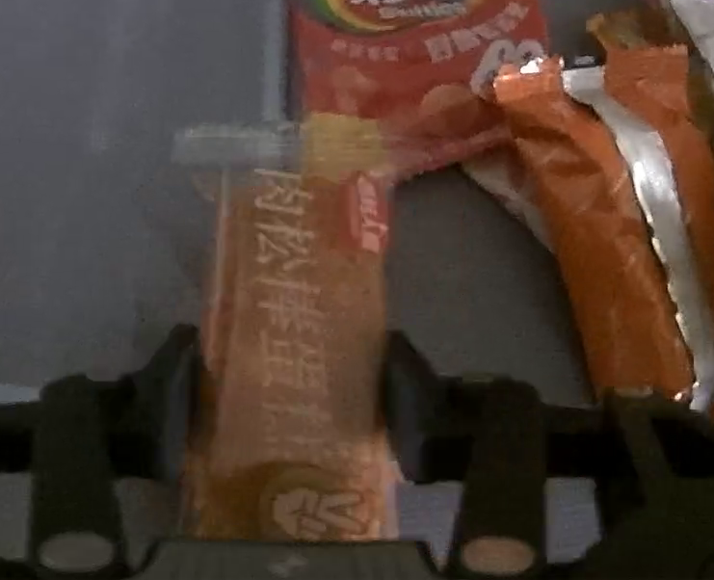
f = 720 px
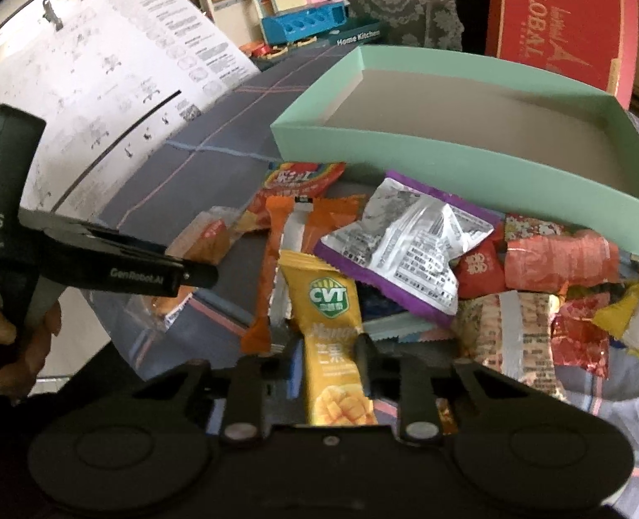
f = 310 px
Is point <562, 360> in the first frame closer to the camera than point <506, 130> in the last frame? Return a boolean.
True
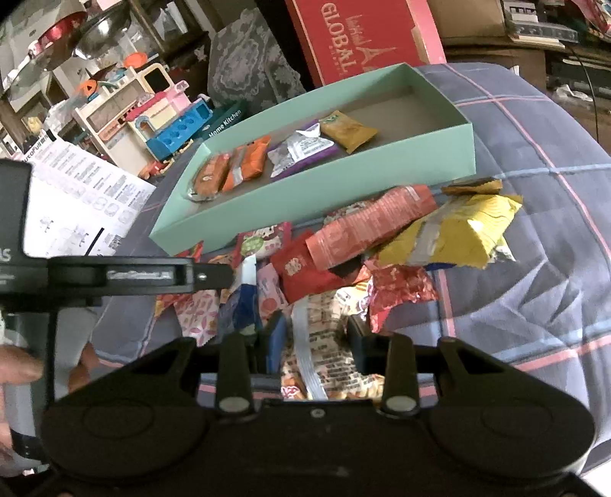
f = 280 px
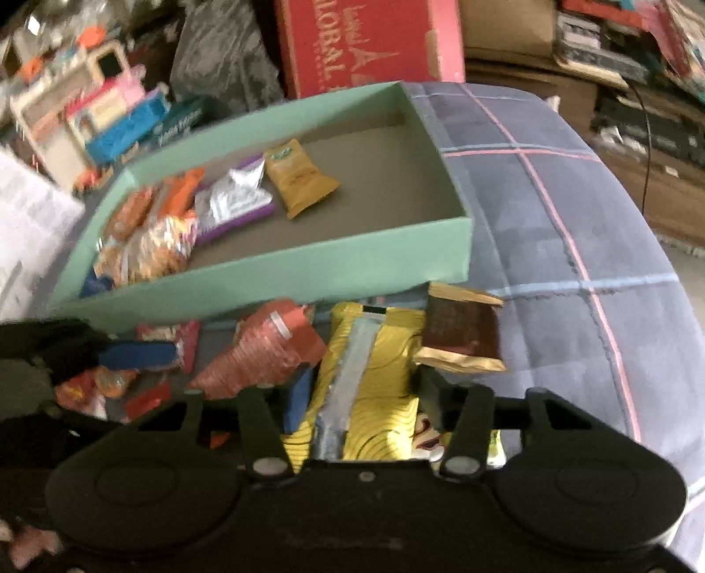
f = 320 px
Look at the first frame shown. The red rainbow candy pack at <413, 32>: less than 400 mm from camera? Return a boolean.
True
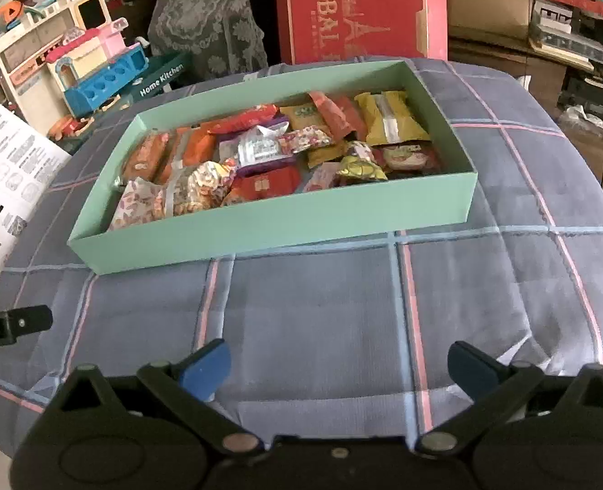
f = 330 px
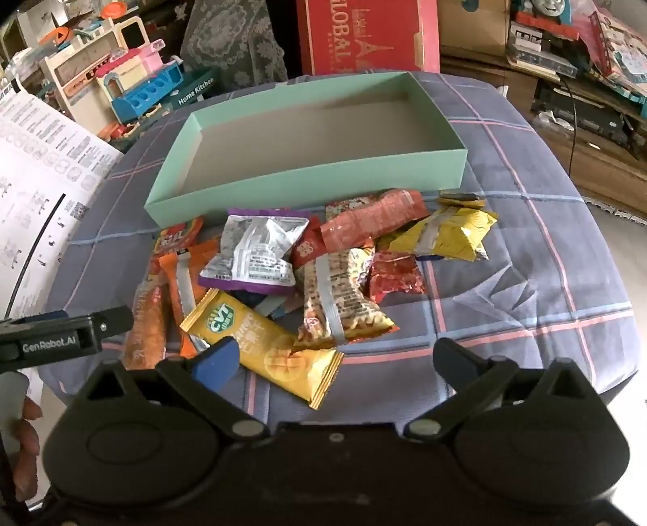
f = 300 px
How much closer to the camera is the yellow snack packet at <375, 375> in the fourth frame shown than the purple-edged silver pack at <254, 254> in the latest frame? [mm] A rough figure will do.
108
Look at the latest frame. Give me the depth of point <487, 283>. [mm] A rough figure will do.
263
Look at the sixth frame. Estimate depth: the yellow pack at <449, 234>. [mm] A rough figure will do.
228
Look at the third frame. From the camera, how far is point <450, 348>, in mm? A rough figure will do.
76
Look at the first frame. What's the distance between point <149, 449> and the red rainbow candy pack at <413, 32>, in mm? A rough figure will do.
144
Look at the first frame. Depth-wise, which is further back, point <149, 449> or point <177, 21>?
point <177, 21>
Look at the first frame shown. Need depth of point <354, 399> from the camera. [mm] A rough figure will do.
134
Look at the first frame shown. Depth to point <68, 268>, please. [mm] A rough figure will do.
171
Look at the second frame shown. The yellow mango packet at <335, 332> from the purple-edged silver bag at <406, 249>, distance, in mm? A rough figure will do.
61
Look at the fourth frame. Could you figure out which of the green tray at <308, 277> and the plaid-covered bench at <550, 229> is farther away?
plaid-covered bench
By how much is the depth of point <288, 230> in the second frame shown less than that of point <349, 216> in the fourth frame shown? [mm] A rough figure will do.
51
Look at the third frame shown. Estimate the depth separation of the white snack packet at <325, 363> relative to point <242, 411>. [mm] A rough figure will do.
73
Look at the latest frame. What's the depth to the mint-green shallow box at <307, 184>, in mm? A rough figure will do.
314
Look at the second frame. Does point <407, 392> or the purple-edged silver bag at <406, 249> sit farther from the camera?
purple-edged silver bag at <406, 249>
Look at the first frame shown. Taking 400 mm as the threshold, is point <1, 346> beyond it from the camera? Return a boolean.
False
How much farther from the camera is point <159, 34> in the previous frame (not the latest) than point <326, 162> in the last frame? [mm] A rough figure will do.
601
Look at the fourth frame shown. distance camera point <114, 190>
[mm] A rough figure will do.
321
